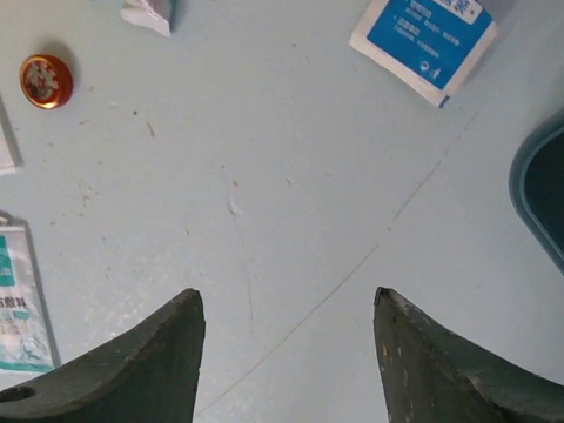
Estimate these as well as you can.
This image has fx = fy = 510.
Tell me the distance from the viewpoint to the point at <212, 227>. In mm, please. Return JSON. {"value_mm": 256}
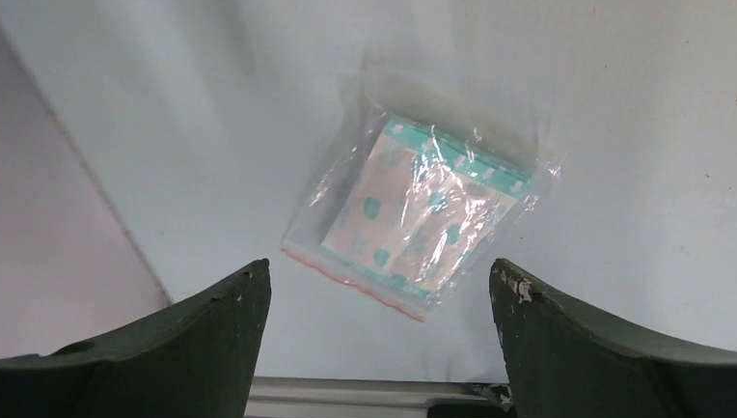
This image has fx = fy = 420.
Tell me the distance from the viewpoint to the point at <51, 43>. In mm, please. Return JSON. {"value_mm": 181}
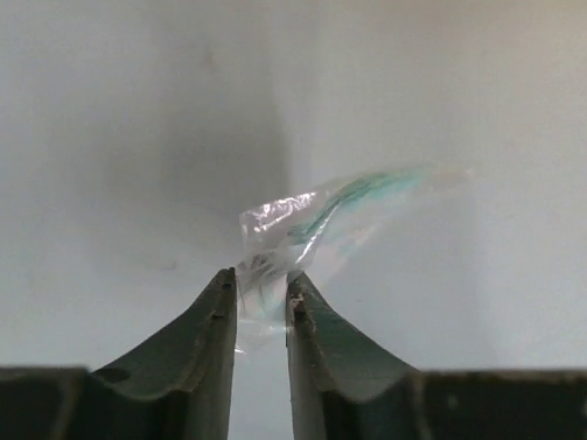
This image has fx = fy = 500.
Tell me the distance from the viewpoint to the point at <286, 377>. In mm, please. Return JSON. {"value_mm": 252}
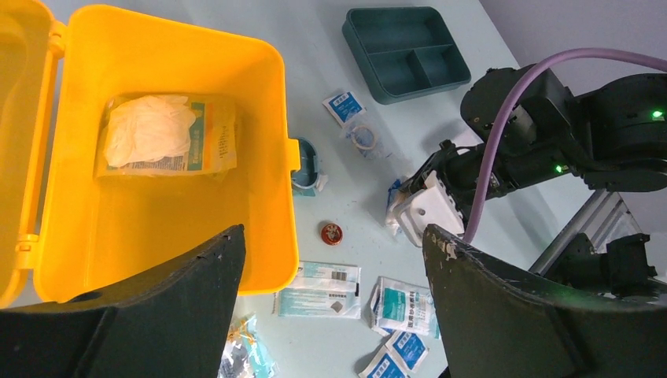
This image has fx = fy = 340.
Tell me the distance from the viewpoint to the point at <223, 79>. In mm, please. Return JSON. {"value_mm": 338}
